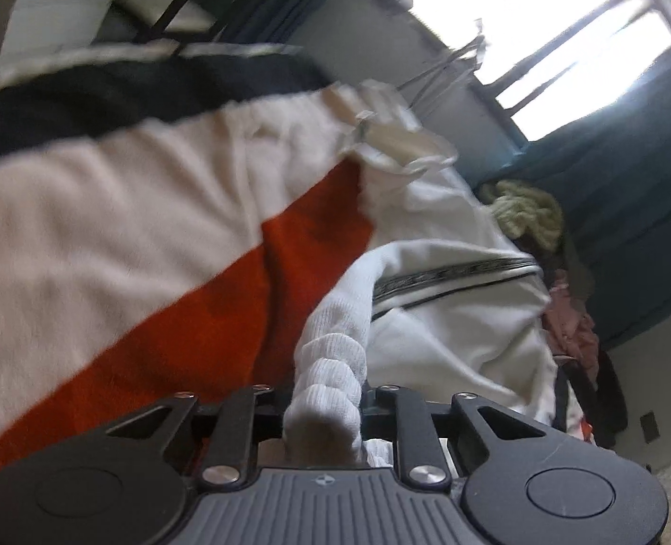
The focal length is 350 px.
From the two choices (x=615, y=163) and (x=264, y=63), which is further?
(x=615, y=163)

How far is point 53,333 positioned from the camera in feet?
0.412

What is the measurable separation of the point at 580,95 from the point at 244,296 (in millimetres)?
1984

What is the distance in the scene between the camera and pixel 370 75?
62.29 inches

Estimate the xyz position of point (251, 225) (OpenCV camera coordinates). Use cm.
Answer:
(-6.4, -3.6, 26.5)

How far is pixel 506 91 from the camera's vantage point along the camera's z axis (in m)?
1.507

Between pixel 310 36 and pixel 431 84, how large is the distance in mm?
679

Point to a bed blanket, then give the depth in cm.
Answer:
(100, 223), 17.2 cm

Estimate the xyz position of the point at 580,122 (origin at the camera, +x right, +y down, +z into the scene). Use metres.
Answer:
(1.149, -0.712, 1.253)

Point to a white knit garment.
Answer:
(455, 332)

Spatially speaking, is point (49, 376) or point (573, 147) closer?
point (49, 376)

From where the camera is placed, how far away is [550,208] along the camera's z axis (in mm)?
1393

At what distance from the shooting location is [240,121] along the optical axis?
1.057 feet

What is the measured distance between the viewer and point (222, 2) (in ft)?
3.663

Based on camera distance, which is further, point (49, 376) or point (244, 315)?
point (244, 315)

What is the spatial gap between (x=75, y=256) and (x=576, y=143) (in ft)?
5.998

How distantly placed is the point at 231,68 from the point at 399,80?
1469mm

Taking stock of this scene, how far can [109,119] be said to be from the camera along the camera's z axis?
0.670 feet

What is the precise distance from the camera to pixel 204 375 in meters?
0.180

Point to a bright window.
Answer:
[559, 39]
